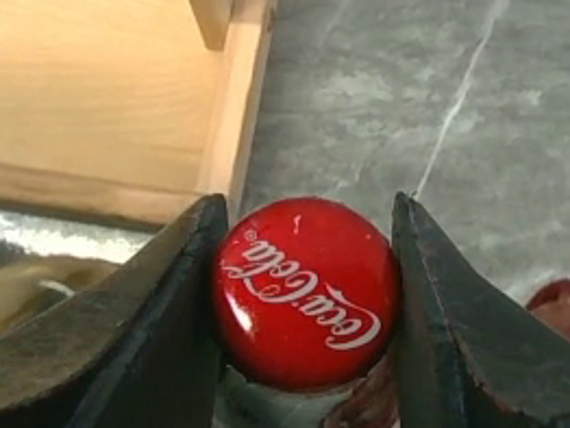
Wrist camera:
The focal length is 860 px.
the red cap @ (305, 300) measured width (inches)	1.0
